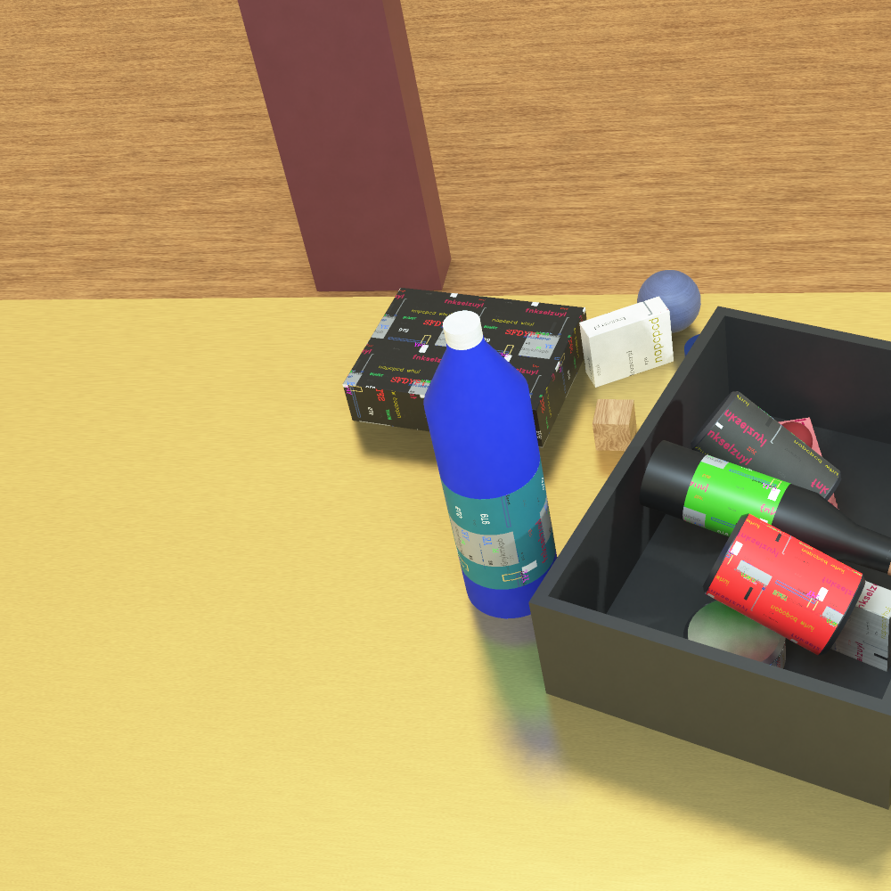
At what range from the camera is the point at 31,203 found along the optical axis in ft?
12.253

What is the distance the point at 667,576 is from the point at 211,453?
0.515 m

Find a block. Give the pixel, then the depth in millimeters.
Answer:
(614, 424), 1566 millimeters

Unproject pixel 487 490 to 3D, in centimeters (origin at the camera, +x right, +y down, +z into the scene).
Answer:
(3.5, 3.8, 134.3)

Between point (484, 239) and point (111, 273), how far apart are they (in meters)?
0.814

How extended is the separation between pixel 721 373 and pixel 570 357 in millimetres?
170

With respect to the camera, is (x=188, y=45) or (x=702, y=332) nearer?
(x=702, y=332)

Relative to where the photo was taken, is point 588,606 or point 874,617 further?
point 588,606

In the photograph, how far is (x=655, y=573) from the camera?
4.797 feet

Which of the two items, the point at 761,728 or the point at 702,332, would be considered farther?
the point at 702,332

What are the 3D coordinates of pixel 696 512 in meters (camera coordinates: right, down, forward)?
(0.212, 0.057, 1.359)

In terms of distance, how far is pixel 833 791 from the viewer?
1271 millimetres

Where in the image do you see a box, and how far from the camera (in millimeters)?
(626, 341), 1635 millimeters

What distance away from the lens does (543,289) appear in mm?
3190

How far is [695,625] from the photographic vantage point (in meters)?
1.366

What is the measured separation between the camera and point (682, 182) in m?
3.377

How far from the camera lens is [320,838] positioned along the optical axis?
1.316m

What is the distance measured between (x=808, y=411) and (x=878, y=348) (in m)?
0.118

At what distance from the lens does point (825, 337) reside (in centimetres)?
148.3
